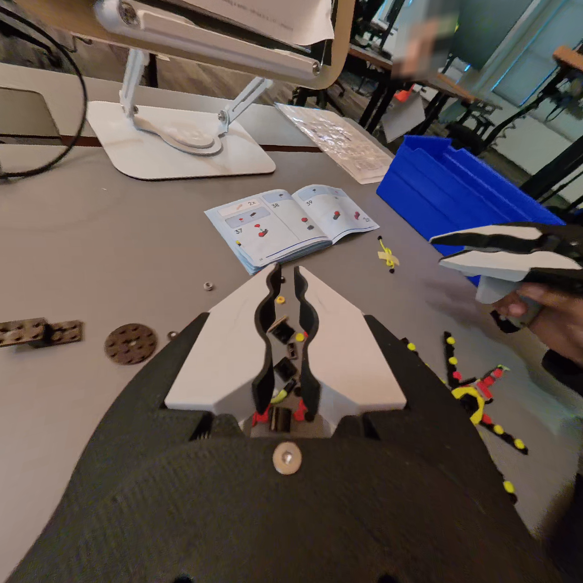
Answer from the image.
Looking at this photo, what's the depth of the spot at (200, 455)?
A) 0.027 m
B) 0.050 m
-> B
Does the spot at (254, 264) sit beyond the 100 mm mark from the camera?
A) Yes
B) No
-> A
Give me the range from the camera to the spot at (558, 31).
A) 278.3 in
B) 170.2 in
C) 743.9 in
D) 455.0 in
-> B
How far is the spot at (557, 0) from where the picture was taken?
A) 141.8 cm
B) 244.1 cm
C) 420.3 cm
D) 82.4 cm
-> C
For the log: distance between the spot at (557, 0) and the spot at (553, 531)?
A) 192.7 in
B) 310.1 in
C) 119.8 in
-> B
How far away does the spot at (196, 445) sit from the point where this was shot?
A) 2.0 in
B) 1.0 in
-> A
